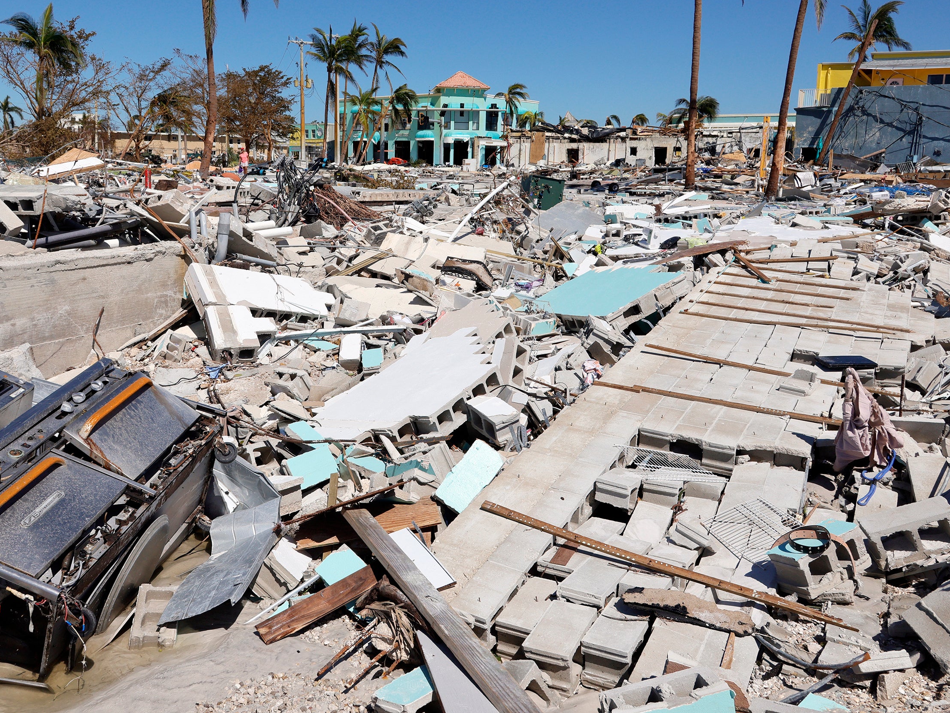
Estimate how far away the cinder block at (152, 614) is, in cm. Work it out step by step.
Edge pixels: (150, 584), (150, 645)
Actual size ≈ 35.9 cm
Size in pixels = 645 - 584 = 61 px
Focal length ≈ 710 px
Depth = focal length * actual size / size in pixels = 710 * 35.9 / 61 = 417.9 cm
